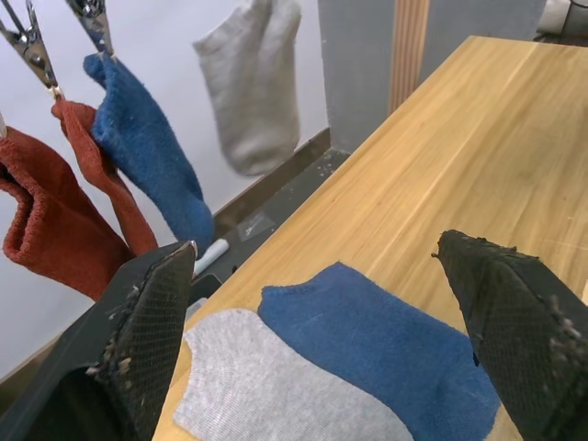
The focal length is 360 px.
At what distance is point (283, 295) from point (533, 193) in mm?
236

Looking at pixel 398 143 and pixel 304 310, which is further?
pixel 398 143

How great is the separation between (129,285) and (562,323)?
7.9cm

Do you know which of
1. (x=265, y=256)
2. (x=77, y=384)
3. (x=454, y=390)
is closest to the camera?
(x=77, y=384)

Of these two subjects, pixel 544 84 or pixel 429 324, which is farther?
pixel 544 84

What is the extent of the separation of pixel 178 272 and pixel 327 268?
22.3 cm

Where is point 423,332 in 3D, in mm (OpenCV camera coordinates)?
(92, 80, 251)

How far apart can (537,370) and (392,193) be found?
285 mm

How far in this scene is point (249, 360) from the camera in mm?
260

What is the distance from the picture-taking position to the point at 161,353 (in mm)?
74

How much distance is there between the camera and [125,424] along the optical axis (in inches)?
2.45

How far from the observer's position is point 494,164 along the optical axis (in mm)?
345

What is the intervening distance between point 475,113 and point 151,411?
0.440 meters

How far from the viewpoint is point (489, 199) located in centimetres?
31.7

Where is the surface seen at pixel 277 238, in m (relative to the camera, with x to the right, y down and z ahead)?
(-0.013, 0.019, 0.337)

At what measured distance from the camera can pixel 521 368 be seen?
0.230 ft

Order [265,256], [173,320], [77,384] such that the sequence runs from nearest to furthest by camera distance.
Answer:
[77,384], [173,320], [265,256]

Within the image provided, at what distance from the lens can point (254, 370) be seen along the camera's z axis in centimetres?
25.5

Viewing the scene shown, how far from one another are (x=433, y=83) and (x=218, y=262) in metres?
0.908

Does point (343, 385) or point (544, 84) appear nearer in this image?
point (343, 385)

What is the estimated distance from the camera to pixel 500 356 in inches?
3.04

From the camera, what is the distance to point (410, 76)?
1.782 feet

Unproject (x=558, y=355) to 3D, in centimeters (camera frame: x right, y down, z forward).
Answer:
(4.5, 2.3, 6.1)
